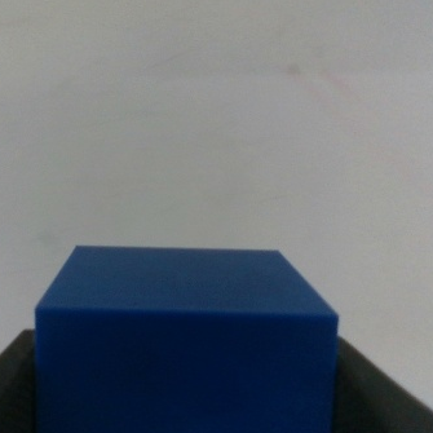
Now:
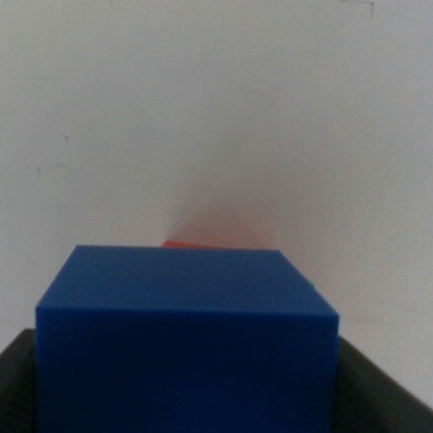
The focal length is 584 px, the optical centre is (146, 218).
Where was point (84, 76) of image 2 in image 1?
out of view
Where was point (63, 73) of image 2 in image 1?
out of view
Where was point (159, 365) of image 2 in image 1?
moved
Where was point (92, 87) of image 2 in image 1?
out of view
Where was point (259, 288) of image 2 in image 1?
on the gripper
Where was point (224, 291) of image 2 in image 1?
on the gripper
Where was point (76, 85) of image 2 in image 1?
out of view
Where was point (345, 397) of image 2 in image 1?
on the gripper
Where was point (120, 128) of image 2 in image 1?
out of view
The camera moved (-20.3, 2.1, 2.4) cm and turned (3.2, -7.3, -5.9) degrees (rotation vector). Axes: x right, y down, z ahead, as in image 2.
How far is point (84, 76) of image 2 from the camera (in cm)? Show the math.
Same point in image 1: out of view, so can't triangulate
Depth ~ 25.3 cm
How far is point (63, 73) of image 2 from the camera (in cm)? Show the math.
Same point in image 1: out of view, so can't triangulate
Depth ~ 25.3 cm
